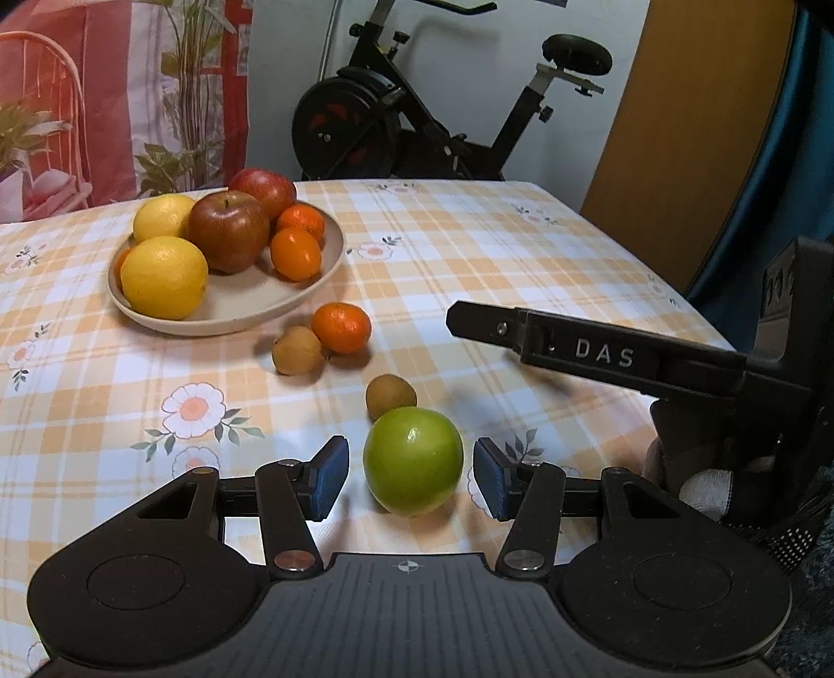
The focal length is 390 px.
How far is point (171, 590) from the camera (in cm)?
4.6
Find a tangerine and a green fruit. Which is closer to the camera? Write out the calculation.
Tangerine: pixel (340, 326), depth ≈ 22.4 cm
Green fruit: pixel (412, 457), depth ≈ 13.9 cm
Depths: 13.9 < 22.4
Closer to the camera: green fruit
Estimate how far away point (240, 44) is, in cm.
66.7
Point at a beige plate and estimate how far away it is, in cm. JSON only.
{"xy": [244, 300], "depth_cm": 26.2}
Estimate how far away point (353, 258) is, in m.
0.328
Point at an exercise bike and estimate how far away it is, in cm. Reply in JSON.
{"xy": [348, 133], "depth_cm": 119.6}
